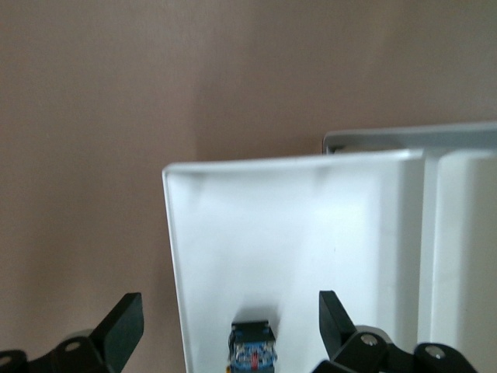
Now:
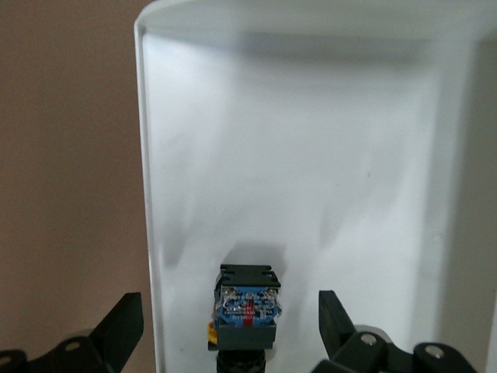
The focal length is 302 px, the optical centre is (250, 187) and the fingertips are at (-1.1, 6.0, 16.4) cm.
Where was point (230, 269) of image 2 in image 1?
[239, 326]
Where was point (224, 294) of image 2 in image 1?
[236, 348]
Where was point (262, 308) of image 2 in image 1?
[263, 357]
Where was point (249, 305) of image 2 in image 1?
[254, 355]
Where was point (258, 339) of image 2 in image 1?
out of view
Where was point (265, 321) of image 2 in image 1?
[266, 365]
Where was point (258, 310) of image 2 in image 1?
[260, 359]
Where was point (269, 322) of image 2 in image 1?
[269, 366]
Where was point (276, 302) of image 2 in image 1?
[273, 351]
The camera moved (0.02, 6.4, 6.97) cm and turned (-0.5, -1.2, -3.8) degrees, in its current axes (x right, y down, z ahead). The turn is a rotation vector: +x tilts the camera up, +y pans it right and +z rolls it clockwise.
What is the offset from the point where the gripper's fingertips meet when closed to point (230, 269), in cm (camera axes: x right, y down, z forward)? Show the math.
Match in image 1: (239, 326)
Lens distortion: small
Corrected for the turn = (239, 326) rotated by (0.5, 1.2, 3.8) degrees = (236, 322)
Disparity in y = 322 - 269 = 53 px
Pixels from centre = 322 - 187 = 135 px
Depth = (focal length * move down - pixels from centre * move ahead) / disparity = (302 * 6.4 - 135 * 6.97) / 53 = (1932.8 - 940.95) / 53 = 991.85 / 53 = 18.7 cm
Right of the camera = (x - centre x) * depth / focal length = (230 - 250) * 18.7 / 302 = -1.2 cm
Down from the camera = (y - centre y) * depth / focal length = (269 - 187) * 18.7 / 302 = 5.1 cm
From the fingertips = (right, down, depth) - fingertips = (-1.2, 5.1, 18.7) - (-1.1, 6.0, 16.4) = (-0.1, -0.9, 2.3) cm
Between the fingers? no
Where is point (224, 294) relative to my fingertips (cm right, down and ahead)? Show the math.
Match in image 1: (236, 348)
Lens distortion: small
Corrected for the turn = (236, 348) rotated by (0.5, 1.2, 3.8) degrees = (232, 343)
Disparity in y = 343 - 294 = 49 px
Pixels from centre = 343 - 187 = 156 px
Depth = (focal length * move down - pixels from centre * move ahead) / disparity = (302 * 6.4 - 156 * 6.97) / 49 = (1932.8 - 1087.32) / 49 = 845.48 / 49 = 17.3 cm
Right of the camera = (x - centre x) * depth / focal length = (224 - 250) * 17.3 / 302 = -1.5 cm
Down from the camera = (y - centre y) * depth / focal length = (294 - 187) * 17.3 / 302 = 6.1 cm
From the fingertips = (right, down, depth) - fingertips = (-1.5, 6.1, 17.3) - (-1.1, 6.0, 16.4) = (-0.4, 0.1, 0.9) cm
Between the fingers? maybe
